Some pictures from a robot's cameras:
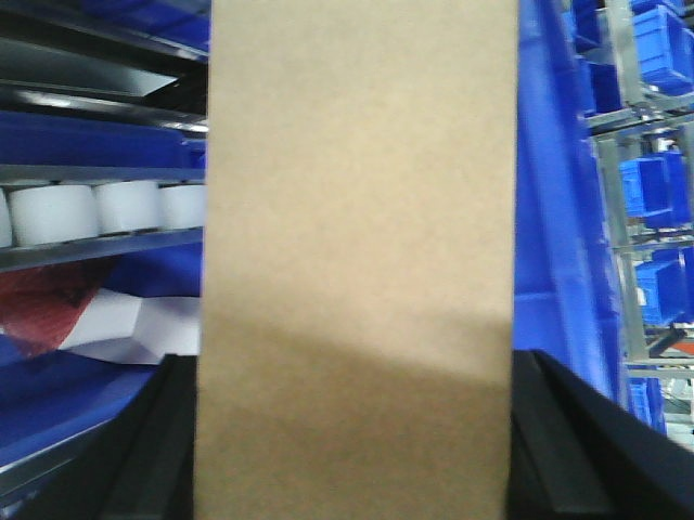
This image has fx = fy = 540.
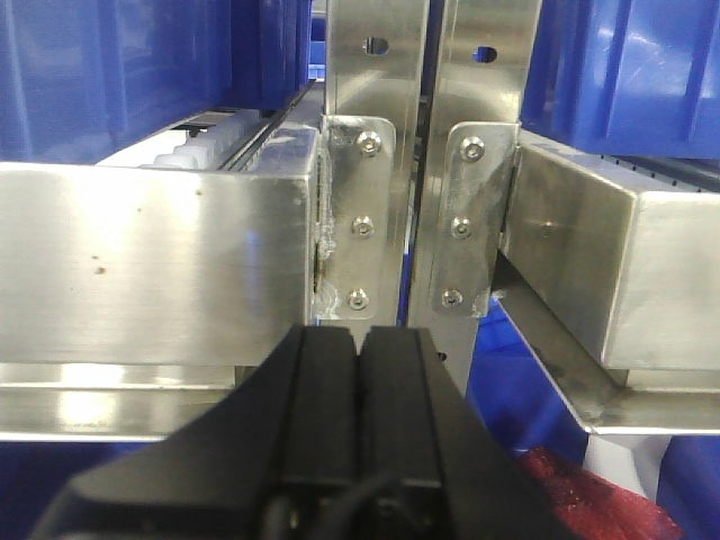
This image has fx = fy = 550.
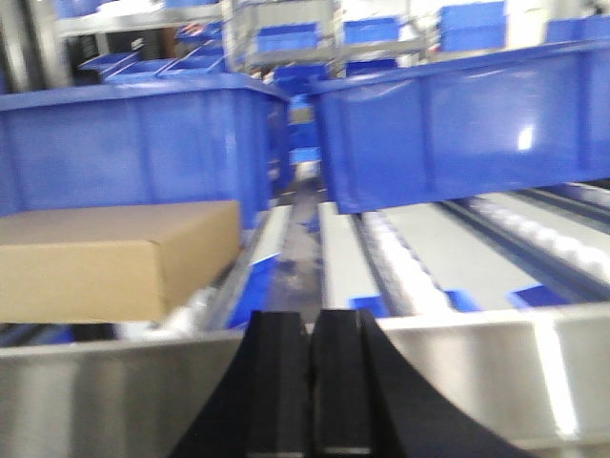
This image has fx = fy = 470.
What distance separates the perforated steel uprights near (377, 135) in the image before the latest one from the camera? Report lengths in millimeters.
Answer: Looks like 286 millimeters.
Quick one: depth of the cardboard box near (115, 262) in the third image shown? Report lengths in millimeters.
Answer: About 300 millimeters from the camera.
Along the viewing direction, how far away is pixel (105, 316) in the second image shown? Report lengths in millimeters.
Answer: Roughly 182 millimeters from the viewpoint.
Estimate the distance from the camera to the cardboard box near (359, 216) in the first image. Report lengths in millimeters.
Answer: Depth: 87 millimeters.
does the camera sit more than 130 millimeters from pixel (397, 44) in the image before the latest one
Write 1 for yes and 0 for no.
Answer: 1
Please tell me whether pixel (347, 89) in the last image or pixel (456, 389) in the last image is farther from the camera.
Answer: Pixel (347, 89) in the last image, it's more distant.
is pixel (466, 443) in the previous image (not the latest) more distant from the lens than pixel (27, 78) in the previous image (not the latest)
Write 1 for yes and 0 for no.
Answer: 0
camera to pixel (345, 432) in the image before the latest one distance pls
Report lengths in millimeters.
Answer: I'd say 81 millimeters.
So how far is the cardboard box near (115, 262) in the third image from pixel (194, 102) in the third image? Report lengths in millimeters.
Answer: About 207 millimeters apart.
